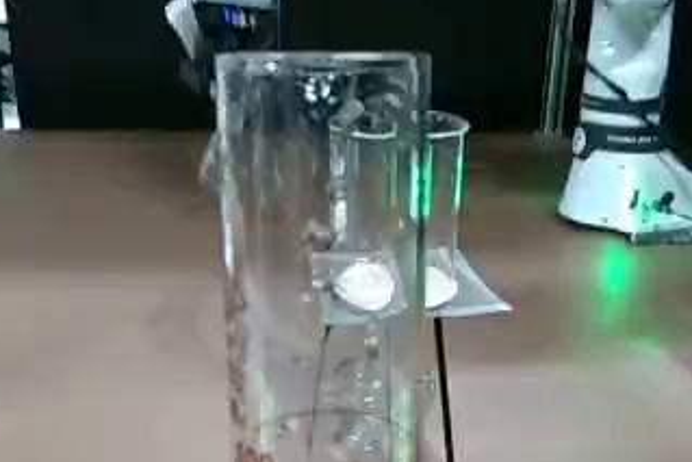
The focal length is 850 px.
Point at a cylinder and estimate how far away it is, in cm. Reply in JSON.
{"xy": [322, 131], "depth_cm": 11.2}
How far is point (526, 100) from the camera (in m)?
1.827
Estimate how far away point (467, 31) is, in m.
1.752
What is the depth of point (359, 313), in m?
0.117
